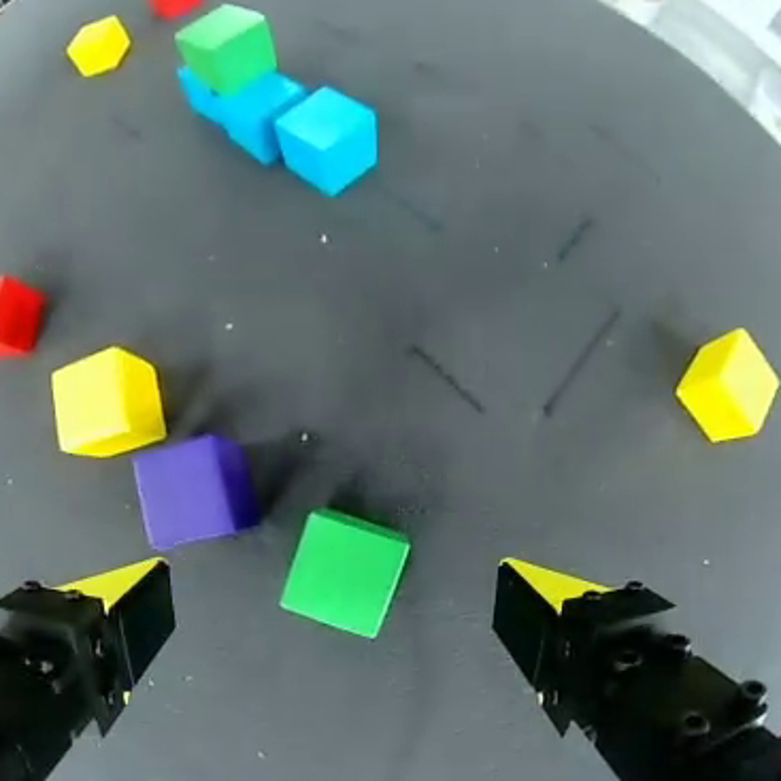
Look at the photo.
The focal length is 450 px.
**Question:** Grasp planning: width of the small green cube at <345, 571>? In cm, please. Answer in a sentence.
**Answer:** The estimated width of the small green cube at <345, 571> is 2.9 cm.

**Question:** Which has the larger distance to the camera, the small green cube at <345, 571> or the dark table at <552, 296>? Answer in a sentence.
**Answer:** Given the small green cube at <345, 571> and the dark table at <552, 296>, the farther one from the lens is the dark table.

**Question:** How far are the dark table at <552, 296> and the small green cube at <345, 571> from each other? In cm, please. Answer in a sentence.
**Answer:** The distance separating the dark table at <552, 296> and the small green cube at <345, 571> is roughly 12.5 cm.

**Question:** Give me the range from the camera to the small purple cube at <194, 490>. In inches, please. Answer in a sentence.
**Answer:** The z-distance from the camera to the small purple cube at <194, 490> is 4.9 in.

